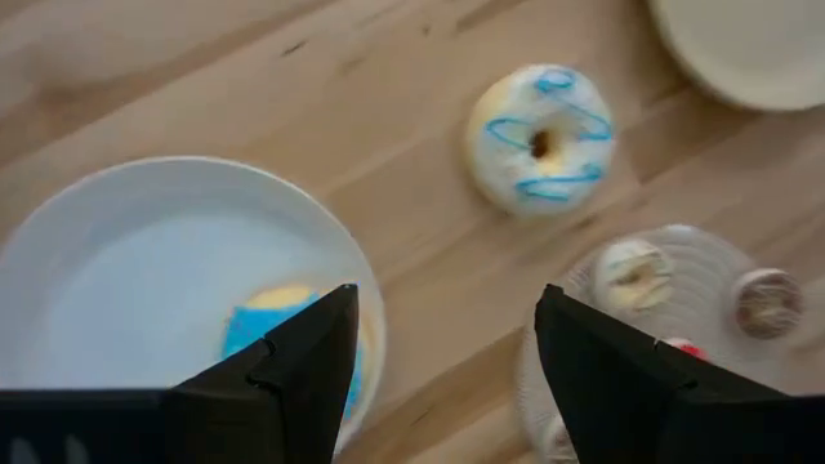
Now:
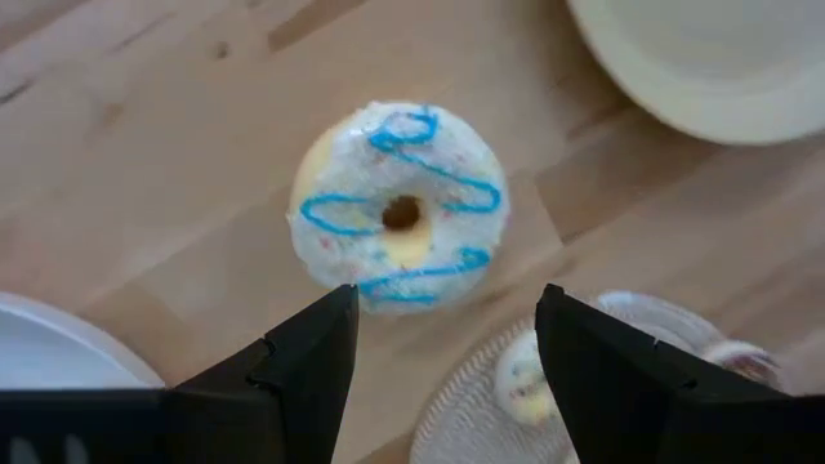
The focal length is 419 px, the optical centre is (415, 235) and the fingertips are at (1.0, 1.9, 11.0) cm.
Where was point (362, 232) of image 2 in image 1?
[523, 146]
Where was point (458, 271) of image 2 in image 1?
[583, 180]
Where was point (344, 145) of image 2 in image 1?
[518, 86]
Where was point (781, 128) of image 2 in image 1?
[801, 99]
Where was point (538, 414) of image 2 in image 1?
[635, 299]
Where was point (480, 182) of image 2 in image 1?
[600, 118]
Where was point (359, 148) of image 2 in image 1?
[528, 89]
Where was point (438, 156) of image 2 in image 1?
[576, 98]
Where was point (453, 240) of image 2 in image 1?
[580, 158]
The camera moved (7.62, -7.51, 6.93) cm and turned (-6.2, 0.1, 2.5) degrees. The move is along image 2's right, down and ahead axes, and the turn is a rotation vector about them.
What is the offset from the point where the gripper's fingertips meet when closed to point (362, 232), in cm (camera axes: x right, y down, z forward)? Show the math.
Same point in image 1: (523, 146)
Lens distortion: small
With the camera's turn undone = (523, 146) rotated by (6.2, -0.1, -2.5) degrees = (520, 93)
Shift in x = 520 - 362 = 158 px
Pixels from centre = 520 - 415 = 105 px
Depth = (focal length * move right - pixels from centre * move ahead) / shift = (419 * 7.62 - 105 * 6.93) / 158 = (3192.78 - 727.65) / 158 = 2465.13 / 158 = 15.6 cm
Right of the camera = (x - centre x) * depth / focal length = (362 - 415) * 15.6 / 419 = -2.0 cm
Down from the camera = (y - centre y) * depth / focal length = (232 - 235) * 15.6 / 419 = -0.1 cm
From the fingertips = (right, down, depth) - fingertips = (-2.0, -0.1, 15.6) - (1.0, 1.9, 11.0) = (-3.0, -2.0, 4.6) cm
Would the fingertips close on that exact spot? no
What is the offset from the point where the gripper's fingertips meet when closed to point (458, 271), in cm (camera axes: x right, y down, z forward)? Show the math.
Same point in image 1: (583, 180)
Lens distortion: small
With the camera's turn undone = (583, 180) rotated by (6.2, -0.1, -2.5) degrees = (582, 126)
Shift in y = 126 - 271 = -145 px
Pixels from centre = 126 - 235 = -109 px
Depth = (focal length * move down - pixels from centre * move ahead) / shift = (419 * (-7.51) - (-109) * 6.93) / (-145) = (-3146.69 - (-755.37)) / (-145) = -2391.32 / (-145) = 16.5 cm
Right of the camera = (x - centre x) * depth / focal length = (458 - 415) * 16.5 / 419 = 1.7 cm
Down from the camera = (y - centre y) * depth / focal length = (271 - 235) * 16.5 / 419 = 1.4 cm
From the fingertips = (right, down, depth) - fingertips = (1.7, 1.4, 16.5) - (1.0, 1.9, 11.0) = (0.7, -0.5, 5.5) cm
Would the fingertips close on that exact spot? no
